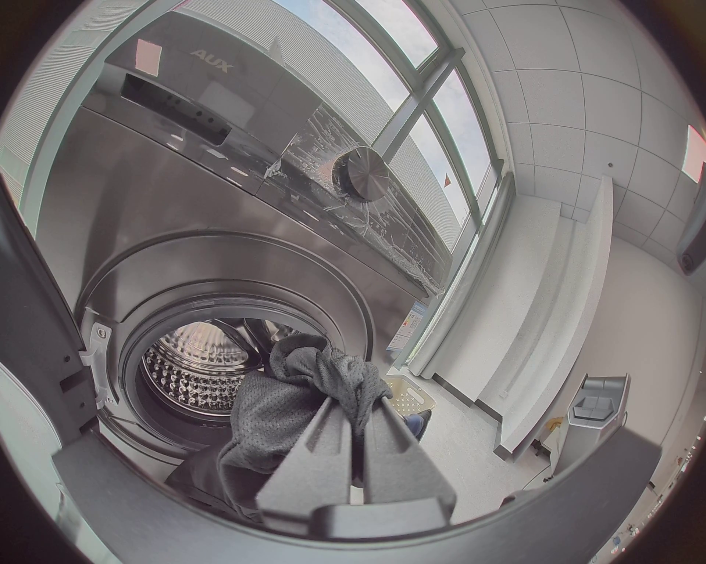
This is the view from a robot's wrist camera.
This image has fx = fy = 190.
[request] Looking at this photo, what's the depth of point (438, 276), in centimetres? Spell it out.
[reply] Thirty-five centimetres
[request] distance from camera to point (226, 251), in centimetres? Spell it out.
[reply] Sixteen centimetres
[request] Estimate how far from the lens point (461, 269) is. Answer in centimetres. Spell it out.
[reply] Two hundred one centimetres
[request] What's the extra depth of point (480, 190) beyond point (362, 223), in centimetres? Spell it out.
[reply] One hundred seventy centimetres
